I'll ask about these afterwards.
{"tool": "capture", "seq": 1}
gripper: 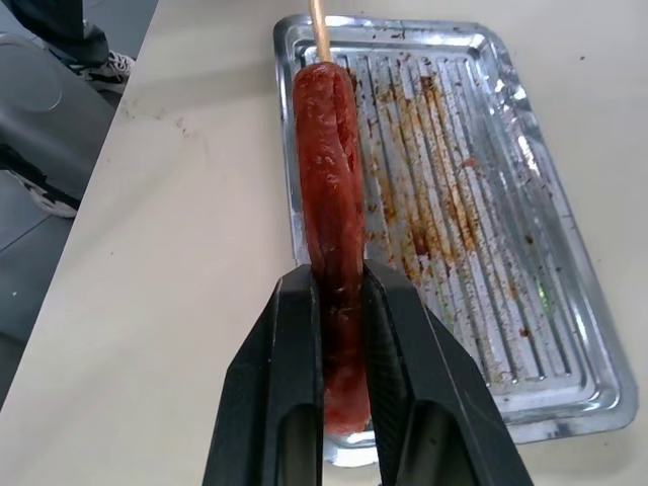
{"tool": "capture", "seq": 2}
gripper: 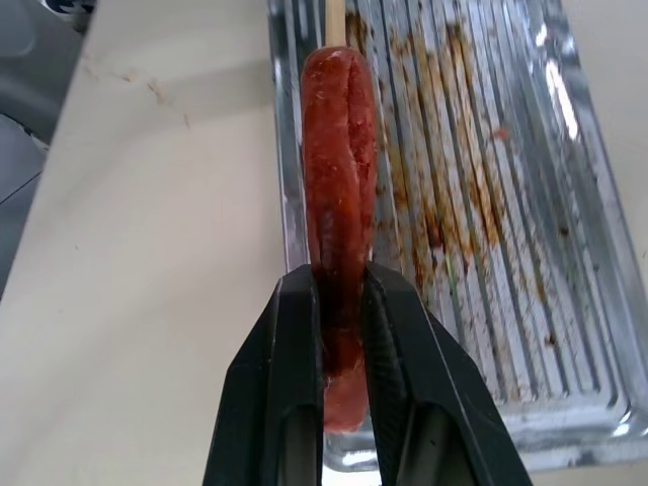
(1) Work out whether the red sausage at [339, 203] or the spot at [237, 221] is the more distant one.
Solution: The spot at [237, 221]
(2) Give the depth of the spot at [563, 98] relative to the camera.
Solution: Approximately 7.3 in
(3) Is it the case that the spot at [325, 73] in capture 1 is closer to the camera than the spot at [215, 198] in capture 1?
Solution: Yep
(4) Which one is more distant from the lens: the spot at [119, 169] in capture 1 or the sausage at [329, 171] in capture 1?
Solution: The spot at [119, 169] in capture 1
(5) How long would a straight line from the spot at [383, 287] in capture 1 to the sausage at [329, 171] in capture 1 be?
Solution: Approximately 1.2 in
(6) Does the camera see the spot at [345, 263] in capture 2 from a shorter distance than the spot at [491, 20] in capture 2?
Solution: Yep
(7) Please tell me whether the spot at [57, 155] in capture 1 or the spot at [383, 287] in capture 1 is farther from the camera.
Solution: The spot at [57, 155] in capture 1
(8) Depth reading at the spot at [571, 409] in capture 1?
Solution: Approximately 6.7 in
